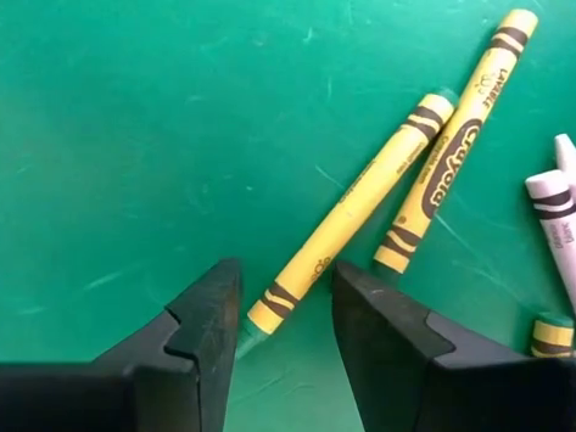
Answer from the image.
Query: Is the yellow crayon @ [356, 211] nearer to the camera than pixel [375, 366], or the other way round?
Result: pixel [375, 366]
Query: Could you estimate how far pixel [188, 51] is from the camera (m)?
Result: 0.106
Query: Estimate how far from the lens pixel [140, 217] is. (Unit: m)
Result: 0.105
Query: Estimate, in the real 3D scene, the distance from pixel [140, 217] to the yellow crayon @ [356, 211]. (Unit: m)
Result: 0.058
